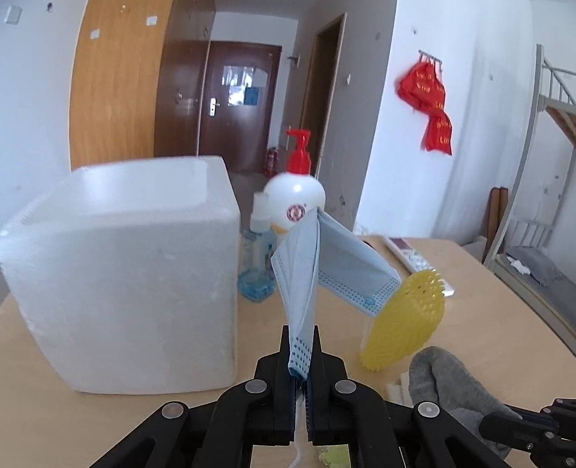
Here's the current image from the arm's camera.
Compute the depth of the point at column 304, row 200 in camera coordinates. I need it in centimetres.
Its depth is about 31.9 cm.
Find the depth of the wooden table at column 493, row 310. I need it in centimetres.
Somewhere near 35.3 cm.
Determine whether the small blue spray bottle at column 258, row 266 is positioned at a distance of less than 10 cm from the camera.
No.
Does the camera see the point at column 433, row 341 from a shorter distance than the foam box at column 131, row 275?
No.
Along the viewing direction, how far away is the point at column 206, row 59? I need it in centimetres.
Depth: 313.3 cm.
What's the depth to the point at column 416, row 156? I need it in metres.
Somewhere near 1.607 m.
